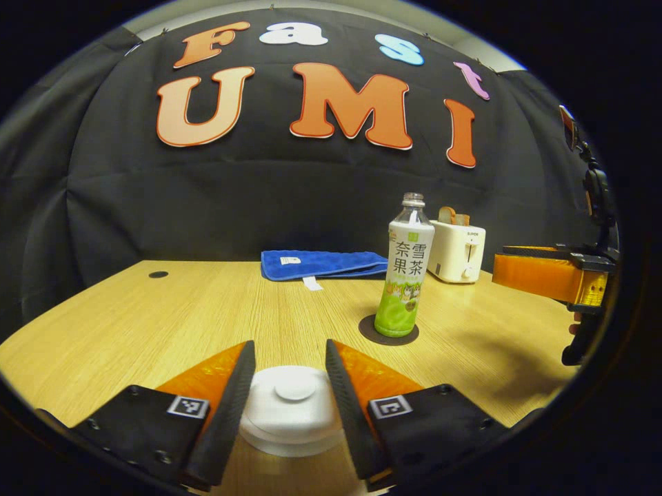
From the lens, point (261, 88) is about 455 millimeters away.
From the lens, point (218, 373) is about 87 millimeters away.
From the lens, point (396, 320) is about 289 millimeters away.
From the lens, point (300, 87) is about 473 millimeters away.
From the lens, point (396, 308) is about 284 millimeters away.
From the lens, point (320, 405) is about 103 millimeters away.
